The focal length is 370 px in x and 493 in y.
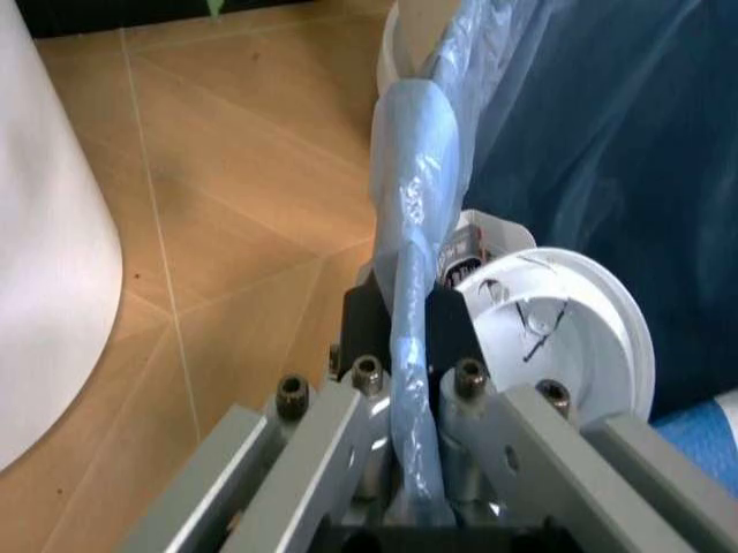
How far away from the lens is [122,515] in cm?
39.6

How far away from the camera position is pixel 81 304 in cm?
38.4

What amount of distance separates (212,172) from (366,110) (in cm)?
28.4

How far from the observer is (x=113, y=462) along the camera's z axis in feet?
1.349

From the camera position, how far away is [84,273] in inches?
15.11

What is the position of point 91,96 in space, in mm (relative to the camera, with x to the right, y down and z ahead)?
(-433, -216, 588)

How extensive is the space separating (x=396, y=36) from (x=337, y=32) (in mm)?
247

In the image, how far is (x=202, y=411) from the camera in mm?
444

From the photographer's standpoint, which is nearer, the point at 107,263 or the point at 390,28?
the point at 107,263

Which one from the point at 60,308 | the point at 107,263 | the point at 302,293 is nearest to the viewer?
the point at 60,308

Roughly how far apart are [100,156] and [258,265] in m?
0.270

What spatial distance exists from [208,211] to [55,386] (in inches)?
9.62

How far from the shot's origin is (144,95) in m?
0.608

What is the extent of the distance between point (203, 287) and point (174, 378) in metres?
0.097

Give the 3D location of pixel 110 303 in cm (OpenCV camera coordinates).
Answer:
(-30.1, 2.2, 43.8)

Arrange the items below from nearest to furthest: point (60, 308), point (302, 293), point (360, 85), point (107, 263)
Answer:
point (60, 308), point (107, 263), point (302, 293), point (360, 85)

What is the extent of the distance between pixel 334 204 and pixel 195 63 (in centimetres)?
32.2

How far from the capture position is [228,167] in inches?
22.92

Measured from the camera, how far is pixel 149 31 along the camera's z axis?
0.663 m

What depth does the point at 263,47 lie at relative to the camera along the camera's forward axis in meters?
0.700

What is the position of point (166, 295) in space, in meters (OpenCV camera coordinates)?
(-0.261, 0.017, 0.491)

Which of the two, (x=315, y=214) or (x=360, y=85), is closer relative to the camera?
(x=315, y=214)

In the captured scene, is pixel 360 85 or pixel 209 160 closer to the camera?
pixel 209 160
